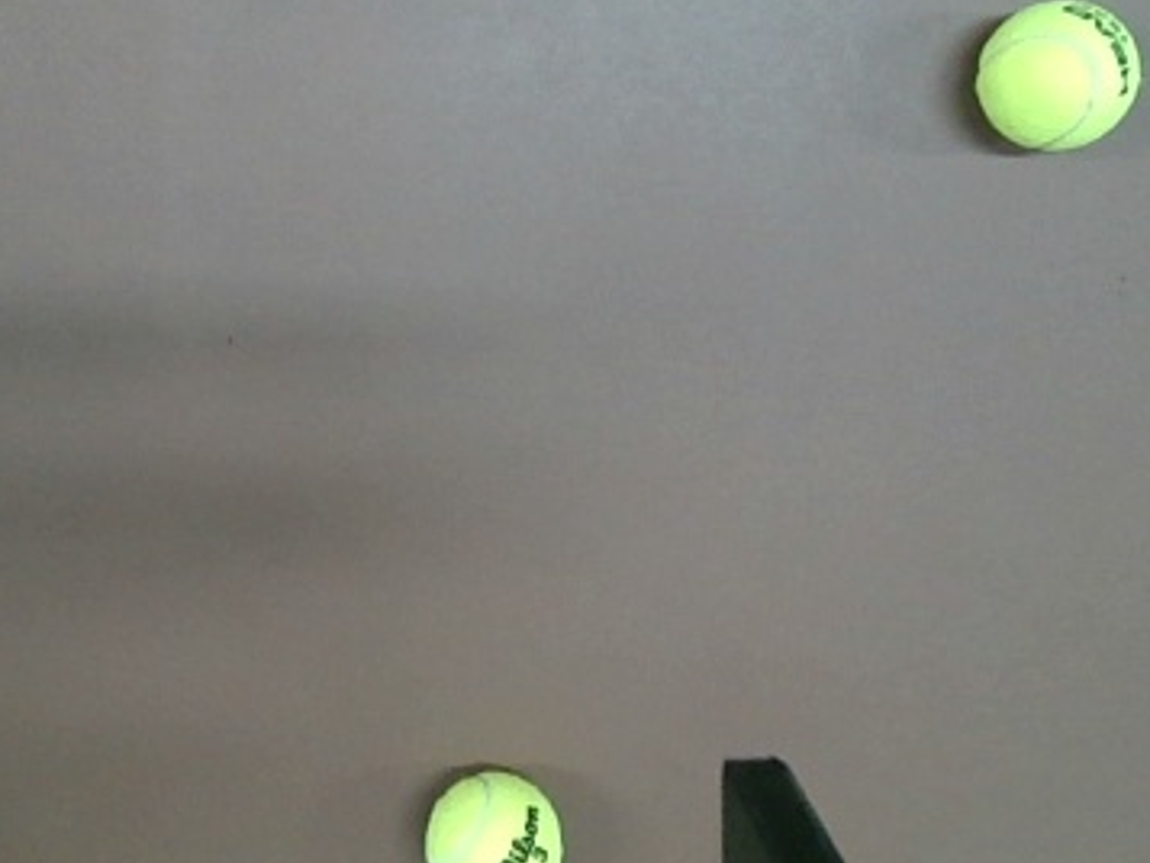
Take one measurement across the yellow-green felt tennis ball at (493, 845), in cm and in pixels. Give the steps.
True span ≈ 6.6 cm
Edge pixels: (426, 845), (562, 845)
Span in pixels = 562 - 426 = 136 px
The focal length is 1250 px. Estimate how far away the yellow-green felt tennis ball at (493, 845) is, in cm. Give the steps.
Distance from the camera = focal length · true span / span in pixels = 1250 · 6.6 / 136 = 60.7 cm
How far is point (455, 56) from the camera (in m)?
0.591
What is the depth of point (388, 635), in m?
0.635
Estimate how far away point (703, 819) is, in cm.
64.7
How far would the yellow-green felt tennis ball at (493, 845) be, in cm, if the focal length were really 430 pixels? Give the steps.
Distance from the camera = focal length · true span / span in pixels = 430 · 6.6 / 136 = 20.9 cm
